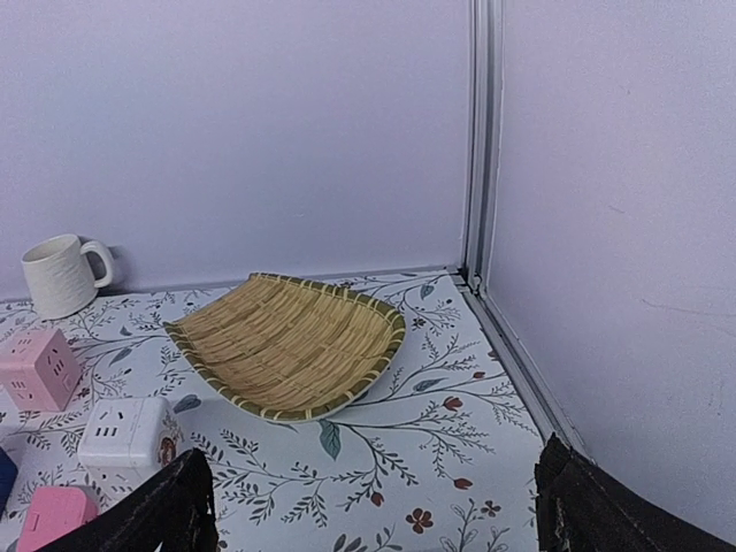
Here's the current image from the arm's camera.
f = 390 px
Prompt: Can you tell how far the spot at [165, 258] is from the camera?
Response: About 18.9 inches.

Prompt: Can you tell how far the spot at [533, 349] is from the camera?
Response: About 14.9 inches.

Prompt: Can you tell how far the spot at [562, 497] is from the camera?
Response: About 3.1 inches.

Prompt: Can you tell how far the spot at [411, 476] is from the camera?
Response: About 9.3 inches.

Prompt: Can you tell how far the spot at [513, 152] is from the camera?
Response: About 15.8 inches.

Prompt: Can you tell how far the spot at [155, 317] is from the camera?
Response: About 15.9 inches.

